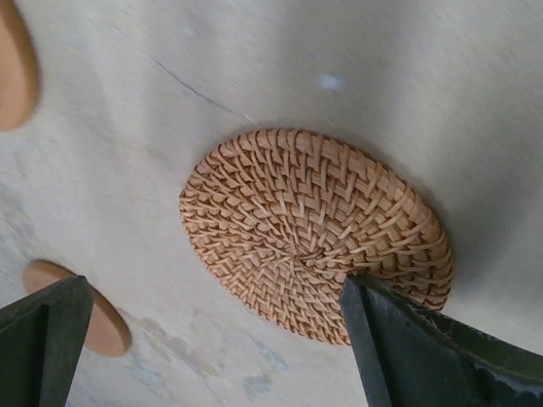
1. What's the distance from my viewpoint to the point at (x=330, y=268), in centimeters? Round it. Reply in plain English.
Around 15 cm.
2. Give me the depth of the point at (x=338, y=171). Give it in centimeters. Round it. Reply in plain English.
About 13 cm.
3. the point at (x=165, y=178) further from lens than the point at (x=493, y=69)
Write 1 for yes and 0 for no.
1
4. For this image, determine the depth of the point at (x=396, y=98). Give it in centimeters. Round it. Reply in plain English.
I'd say 11 cm.
